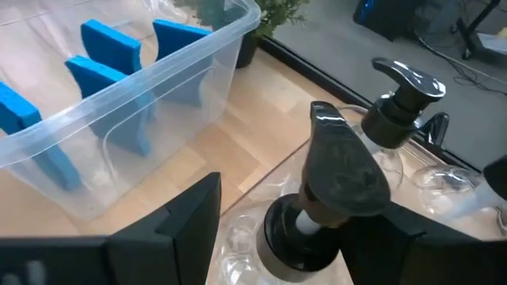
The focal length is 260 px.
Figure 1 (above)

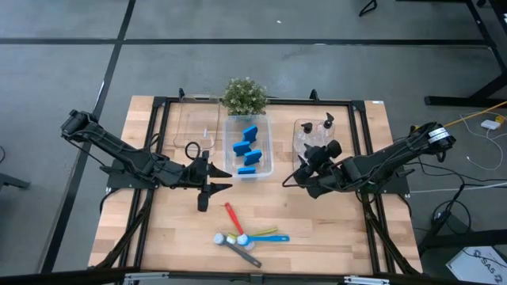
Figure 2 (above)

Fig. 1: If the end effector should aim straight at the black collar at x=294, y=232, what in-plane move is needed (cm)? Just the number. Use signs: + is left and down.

[-0.5, +0.7]

